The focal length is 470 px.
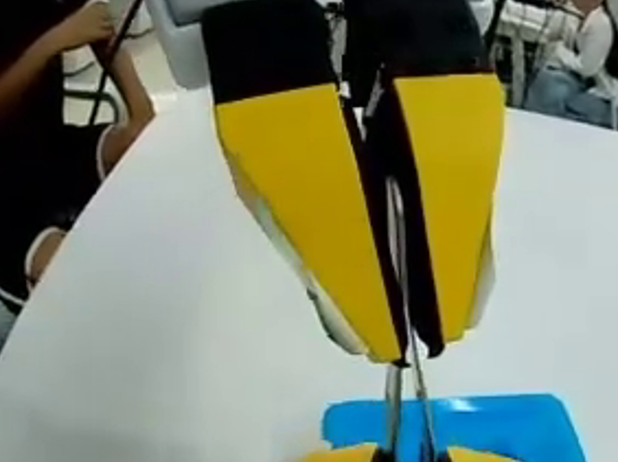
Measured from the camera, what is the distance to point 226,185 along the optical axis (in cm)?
44.2

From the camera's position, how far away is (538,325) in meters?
0.31

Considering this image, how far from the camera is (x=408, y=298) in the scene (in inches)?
3.11

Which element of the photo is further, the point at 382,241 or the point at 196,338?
the point at 196,338

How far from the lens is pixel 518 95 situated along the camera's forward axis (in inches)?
80.02

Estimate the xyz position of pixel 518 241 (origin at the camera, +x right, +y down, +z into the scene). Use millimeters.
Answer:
(194, 10, 400)

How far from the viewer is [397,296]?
2.98 inches

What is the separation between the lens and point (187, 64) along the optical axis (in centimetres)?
8.4

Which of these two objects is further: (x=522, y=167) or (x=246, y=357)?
(x=522, y=167)

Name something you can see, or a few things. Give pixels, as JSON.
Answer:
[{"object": "tweezers", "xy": [413, 417]}]

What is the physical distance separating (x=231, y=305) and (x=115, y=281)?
94 mm

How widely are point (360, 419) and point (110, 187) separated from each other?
1.122 ft

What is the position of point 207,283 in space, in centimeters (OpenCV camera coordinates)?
(-7.6, 3.8, 33.3)

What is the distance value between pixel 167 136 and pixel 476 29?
0.49 meters

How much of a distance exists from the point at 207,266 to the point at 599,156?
0.60 m

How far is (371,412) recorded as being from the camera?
0.647 ft

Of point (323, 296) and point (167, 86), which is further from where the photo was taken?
point (167, 86)

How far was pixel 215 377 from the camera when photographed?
0.27m
